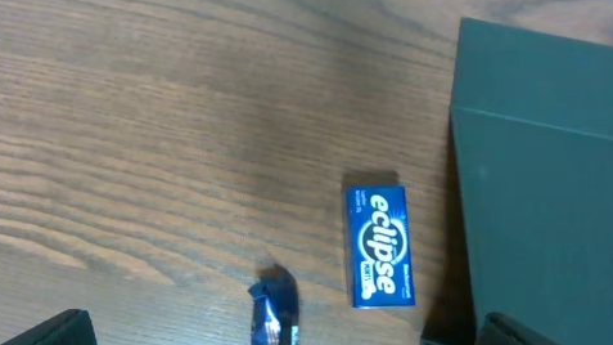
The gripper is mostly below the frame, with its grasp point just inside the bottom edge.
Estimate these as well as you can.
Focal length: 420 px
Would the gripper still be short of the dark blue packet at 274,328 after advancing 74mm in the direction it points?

Yes.

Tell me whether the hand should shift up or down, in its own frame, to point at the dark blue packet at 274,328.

Down.

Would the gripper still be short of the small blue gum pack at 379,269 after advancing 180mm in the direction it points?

No.

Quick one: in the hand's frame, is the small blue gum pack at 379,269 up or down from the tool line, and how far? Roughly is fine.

9cm down.

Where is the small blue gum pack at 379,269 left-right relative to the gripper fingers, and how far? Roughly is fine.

6cm to the right.

